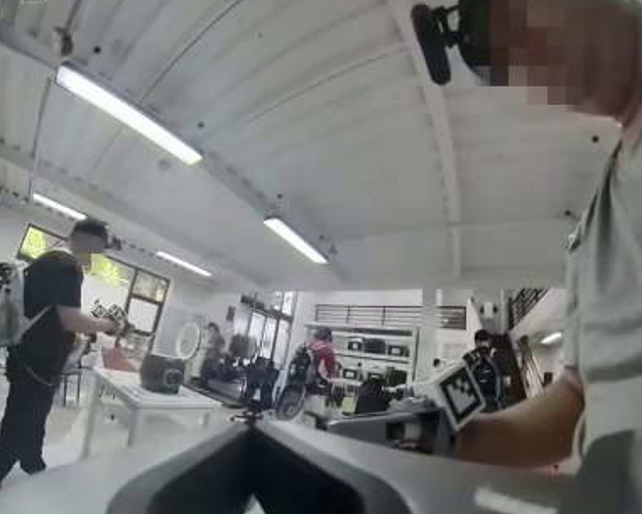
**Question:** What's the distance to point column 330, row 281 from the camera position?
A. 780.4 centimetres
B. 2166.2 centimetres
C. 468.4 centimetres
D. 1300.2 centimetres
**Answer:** C.

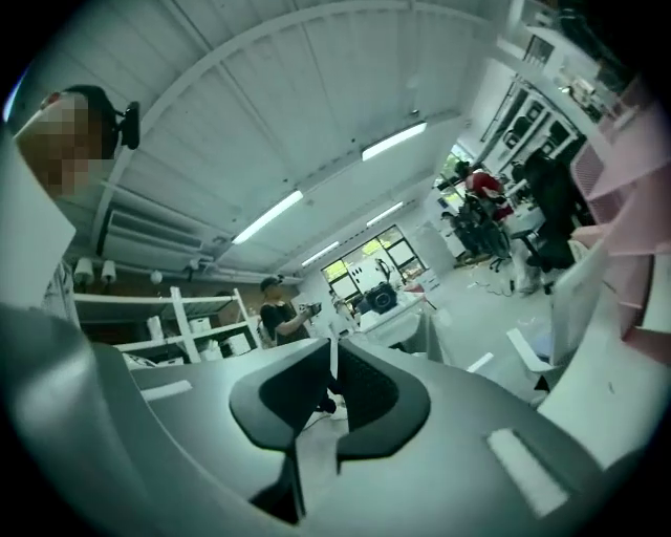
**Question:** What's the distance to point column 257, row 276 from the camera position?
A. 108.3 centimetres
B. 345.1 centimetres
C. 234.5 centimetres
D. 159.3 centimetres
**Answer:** B.

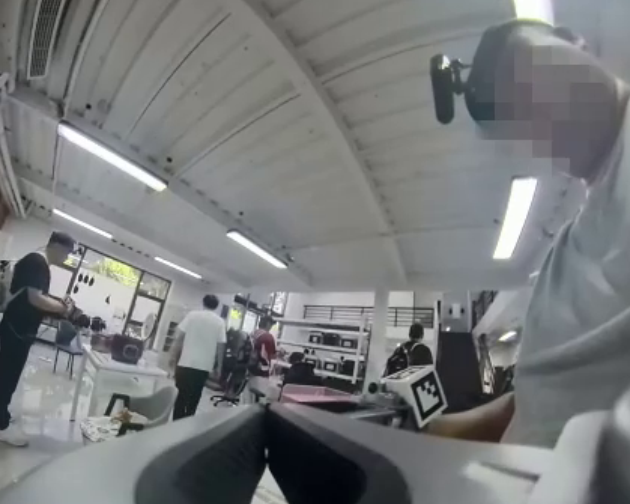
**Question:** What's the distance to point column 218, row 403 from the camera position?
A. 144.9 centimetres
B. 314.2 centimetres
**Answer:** B.

